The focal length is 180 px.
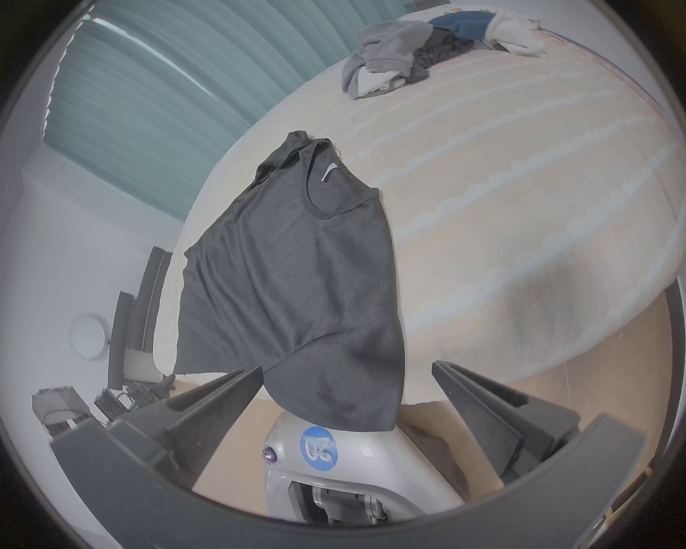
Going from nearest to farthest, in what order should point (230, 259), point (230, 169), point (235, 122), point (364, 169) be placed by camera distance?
point (364, 169) < point (230, 259) < point (230, 169) < point (235, 122)

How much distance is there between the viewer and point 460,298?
12.2 cm

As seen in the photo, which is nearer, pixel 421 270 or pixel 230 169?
pixel 421 270

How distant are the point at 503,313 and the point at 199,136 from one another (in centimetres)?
213.7

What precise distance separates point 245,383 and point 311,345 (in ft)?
0.328

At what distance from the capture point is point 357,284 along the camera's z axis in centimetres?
16.9

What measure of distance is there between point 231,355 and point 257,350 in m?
0.071

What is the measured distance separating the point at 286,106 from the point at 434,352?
108.9 centimetres

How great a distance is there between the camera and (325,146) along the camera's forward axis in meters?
0.273

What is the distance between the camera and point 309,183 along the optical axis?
0.269 metres

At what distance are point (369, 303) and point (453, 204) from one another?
0.118 metres

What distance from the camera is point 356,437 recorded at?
0.272 m

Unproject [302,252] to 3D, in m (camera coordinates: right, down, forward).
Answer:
(-0.050, -0.027, 0.224)

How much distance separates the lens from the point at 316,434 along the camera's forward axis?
298 mm

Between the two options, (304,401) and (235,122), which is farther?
(235,122)

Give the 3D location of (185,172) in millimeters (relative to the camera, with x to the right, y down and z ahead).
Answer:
(-1645, -1067, 1418)

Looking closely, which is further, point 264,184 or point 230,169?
point 230,169

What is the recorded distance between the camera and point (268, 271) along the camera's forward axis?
245mm

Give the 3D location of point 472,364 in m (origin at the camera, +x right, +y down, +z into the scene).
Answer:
(0.093, 0.064, 0.107)

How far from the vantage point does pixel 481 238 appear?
0.410 ft

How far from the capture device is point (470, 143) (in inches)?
5.94

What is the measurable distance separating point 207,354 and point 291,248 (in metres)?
0.264

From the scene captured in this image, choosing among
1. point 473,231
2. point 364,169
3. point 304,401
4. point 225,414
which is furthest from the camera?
point 364,169
